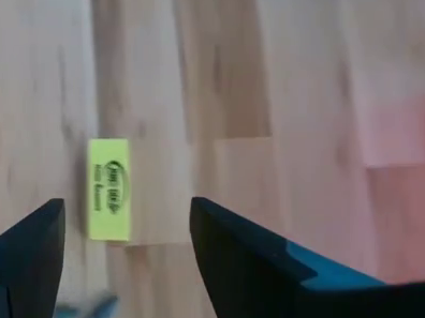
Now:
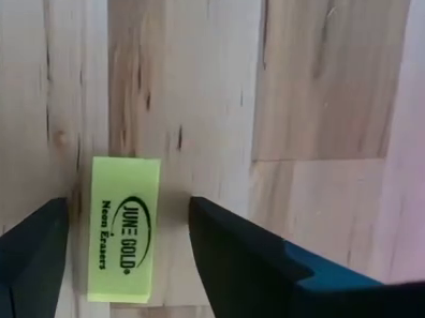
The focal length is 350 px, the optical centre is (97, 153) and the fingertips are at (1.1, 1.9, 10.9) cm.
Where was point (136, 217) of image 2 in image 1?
[116, 174]
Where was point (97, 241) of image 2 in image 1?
[93, 191]
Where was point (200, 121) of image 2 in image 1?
[153, 118]
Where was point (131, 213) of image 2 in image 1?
[113, 172]
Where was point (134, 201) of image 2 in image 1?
[114, 164]
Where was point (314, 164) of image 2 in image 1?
[226, 141]
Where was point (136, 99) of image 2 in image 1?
[113, 108]
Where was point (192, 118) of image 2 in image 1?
[148, 116]
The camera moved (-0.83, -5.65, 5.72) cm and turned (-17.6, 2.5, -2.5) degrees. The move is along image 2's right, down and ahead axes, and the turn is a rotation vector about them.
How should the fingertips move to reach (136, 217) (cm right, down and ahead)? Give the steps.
In image 1: (116, 174)
Lens distortion: small
With the camera's turn undone = (116, 174) rotated by (17.6, -2.5, 2.5) degrees = (102, 65)
Disparity in y = 65 - 217 = -152 px
Pixels from centre = 65 - 153 = -88 px
Depth = (focal length × move down - pixels from centre × move ahead) / disparity = (350 × (-5.65) - (-88) × 5.72) / (-152) = (-1977.5 - (-503.36)) / (-152) = -1474.14 / (-152) = 9.7 cm
Right of the camera = (x - centre x) × depth / focal length = (136 - 97) × 9.7 / 350 = 1.1 cm
Down from the camera = (y - centre y) × depth / focal length = (217 - 153) × 9.7 / 350 = 1.8 cm
From the fingertips = (right, down, depth) - fingertips = (1.1, 1.8, 9.7) - (1.1, 1.9, 10.9) = (0.0, -0.1, -1.2) cm
If I closed now, would that point be between the fingertips? yes
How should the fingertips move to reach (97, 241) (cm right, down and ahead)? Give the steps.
In image 1: (93, 191)
Lens distortion: small
With the camera's turn undone = (93, 191) rotated by (17.6, -2.5, 2.5) degrees = (78, 82)
Disparity in y = 82 - 241 = -159 px
Pixels from centre = 82 - 153 = -71 px
Depth = (focal length × move down - pixels from centre × move ahead) / disparity = (350 × (-5.65) - (-71) × 5.72) / (-159) = (-1977.5 - (-406.12)) / (-159) = -1571.38 / (-159) = 9.9 cm
Right of the camera = (x - centre x) × depth / focal length = (97 - 97) × 9.9 / 350 = 0.0 cm
Down from the camera = (y - centre y) × depth / focal length = (241 - 153) × 9.9 / 350 = 2.5 cm
From the fingertips = (right, down, depth) - fingertips = (0.0, 2.5, 9.9) - (1.1, 1.9, 10.9) = (-1.1, 0.6, -1.0) cm
If I closed now, would that point be between the fingertips? yes
